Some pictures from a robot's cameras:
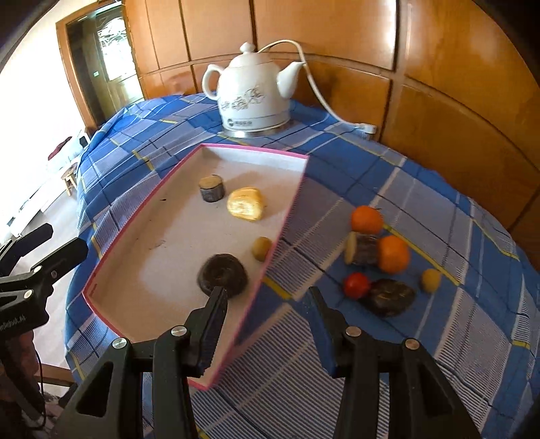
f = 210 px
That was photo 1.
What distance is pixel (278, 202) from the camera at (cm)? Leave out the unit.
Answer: 26.6
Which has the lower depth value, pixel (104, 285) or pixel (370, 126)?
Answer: pixel (104, 285)
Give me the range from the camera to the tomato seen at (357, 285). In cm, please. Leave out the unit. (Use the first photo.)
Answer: 18.1
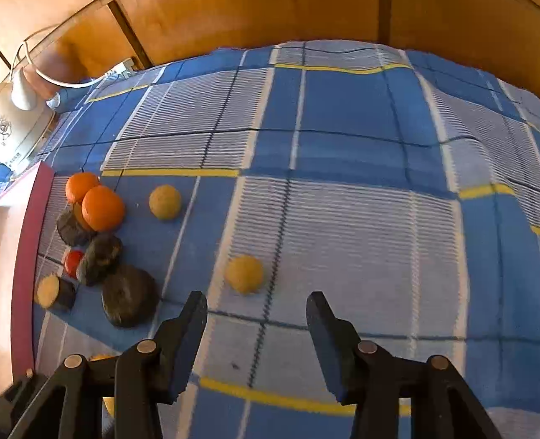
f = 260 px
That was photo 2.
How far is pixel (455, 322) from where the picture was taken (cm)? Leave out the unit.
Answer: 12.8
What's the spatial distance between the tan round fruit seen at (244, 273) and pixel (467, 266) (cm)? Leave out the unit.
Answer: 15.9
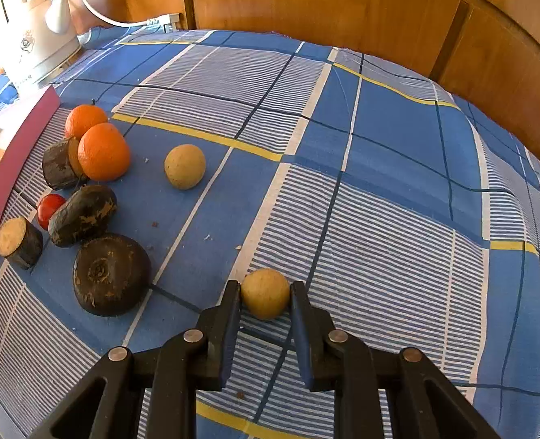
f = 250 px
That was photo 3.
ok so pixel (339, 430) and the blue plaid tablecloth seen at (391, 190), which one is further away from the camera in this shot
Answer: blue plaid tablecloth seen at (391, 190)
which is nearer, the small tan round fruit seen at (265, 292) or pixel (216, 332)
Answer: pixel (216, 332)
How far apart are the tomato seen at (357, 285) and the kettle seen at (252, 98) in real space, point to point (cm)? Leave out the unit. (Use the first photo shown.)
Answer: 34.8
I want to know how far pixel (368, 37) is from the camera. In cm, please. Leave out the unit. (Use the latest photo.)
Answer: 25.6
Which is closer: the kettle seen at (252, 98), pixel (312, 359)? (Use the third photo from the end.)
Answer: pixel (312, 359)
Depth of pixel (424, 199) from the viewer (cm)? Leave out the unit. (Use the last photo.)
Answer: 15.9
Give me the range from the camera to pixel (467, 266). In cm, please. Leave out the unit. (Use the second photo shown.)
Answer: 14.3
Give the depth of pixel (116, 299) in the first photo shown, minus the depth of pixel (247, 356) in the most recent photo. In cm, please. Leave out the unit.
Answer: 8.6
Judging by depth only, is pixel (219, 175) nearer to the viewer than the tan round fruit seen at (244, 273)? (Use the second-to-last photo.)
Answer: No
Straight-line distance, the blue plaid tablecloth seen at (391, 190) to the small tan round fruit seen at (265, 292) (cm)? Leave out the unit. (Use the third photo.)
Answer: 11.5
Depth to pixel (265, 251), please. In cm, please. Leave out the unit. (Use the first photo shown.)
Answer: 20.1
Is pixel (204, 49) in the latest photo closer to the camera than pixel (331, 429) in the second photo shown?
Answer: No
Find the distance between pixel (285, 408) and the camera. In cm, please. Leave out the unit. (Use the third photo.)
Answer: 9.5
